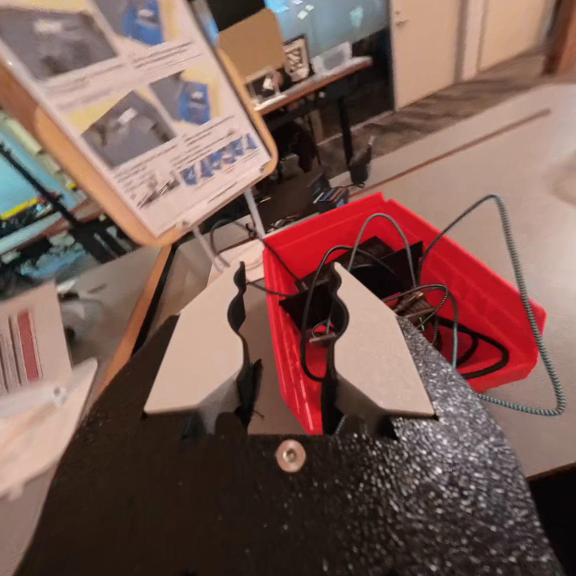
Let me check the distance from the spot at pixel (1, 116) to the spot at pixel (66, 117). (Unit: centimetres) 506.9
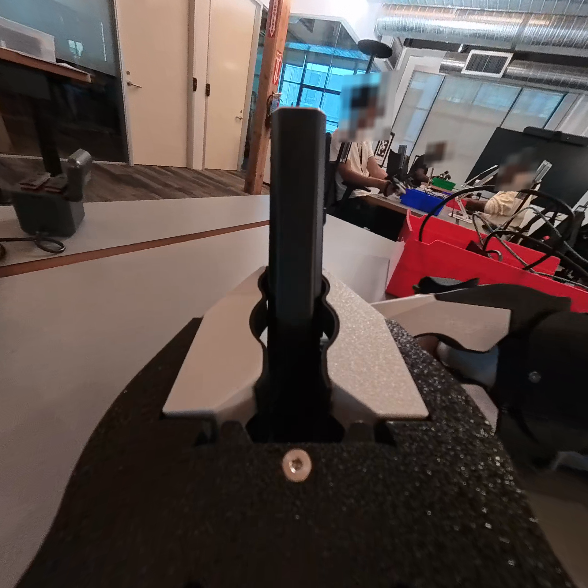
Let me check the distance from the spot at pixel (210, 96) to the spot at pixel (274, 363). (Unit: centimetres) 501.0
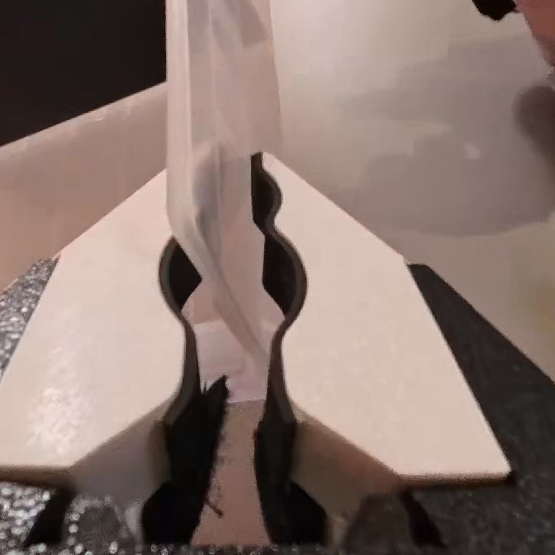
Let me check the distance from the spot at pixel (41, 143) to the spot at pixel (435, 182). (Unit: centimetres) 22.1
